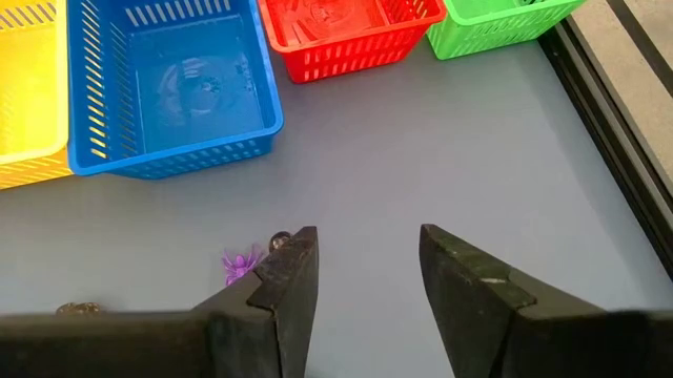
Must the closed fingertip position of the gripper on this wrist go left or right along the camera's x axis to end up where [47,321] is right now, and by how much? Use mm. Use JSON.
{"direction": "left", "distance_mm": 41}

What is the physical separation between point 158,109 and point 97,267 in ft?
0.38

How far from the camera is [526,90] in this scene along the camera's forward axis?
0.27m

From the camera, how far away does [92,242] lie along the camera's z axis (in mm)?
219

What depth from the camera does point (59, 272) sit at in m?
0.21

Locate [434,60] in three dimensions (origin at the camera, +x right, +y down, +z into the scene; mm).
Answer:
(80, -102, 270)

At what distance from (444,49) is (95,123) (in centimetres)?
23.7

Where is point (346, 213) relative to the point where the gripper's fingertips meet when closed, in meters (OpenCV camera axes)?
(-0.002, -0.002, 0.123)

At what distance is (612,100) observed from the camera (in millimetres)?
247

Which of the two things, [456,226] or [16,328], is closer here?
[16,328]

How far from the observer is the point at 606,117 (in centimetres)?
24.3

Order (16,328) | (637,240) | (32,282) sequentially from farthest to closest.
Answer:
1. (637,240)
2. (32,282)
3. (16,328)

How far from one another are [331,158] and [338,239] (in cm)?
5.8

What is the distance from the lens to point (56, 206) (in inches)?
8.87

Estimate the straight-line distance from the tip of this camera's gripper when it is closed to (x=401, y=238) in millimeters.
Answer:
125

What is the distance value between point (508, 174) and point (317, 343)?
0.17m

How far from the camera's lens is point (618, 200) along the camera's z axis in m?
0.24

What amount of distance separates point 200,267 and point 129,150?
9.1 cm

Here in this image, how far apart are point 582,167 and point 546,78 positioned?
0.251 ft

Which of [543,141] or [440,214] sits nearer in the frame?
[440,214]

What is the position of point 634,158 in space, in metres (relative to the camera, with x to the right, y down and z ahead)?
(0.208, -0.022, 0.235)

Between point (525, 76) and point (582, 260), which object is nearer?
point (582, 260)

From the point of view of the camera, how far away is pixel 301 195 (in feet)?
0.77

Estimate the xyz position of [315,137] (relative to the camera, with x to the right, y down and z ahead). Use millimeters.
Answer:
(-13, -38, 247)

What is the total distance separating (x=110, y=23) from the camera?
0.24 metres

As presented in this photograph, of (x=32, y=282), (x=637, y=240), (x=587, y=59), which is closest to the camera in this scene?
(x=32, y=282)

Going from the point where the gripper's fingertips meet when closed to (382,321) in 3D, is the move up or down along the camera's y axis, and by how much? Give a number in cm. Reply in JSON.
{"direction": "down", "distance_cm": 6.4}
